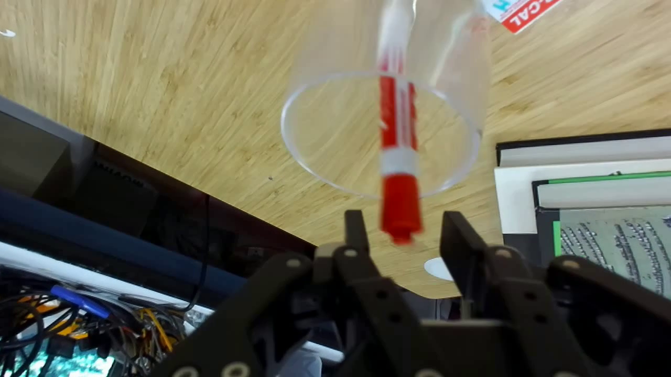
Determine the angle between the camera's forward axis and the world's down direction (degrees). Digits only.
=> 60
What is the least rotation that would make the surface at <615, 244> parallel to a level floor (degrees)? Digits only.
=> 36
